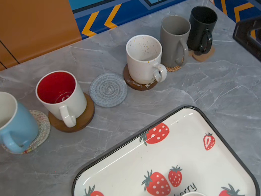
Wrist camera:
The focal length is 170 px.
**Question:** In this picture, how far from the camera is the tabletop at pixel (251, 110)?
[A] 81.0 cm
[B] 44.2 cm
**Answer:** B

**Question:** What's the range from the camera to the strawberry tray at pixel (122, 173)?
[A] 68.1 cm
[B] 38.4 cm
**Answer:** B

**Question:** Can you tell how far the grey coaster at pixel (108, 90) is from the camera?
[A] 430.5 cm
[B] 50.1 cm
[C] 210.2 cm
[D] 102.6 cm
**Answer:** B

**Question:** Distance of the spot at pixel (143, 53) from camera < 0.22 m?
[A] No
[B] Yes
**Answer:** A

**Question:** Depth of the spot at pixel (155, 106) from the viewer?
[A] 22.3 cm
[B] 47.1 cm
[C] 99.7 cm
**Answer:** B

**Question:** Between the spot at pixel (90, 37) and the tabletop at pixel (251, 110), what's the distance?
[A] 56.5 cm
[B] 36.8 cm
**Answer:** A

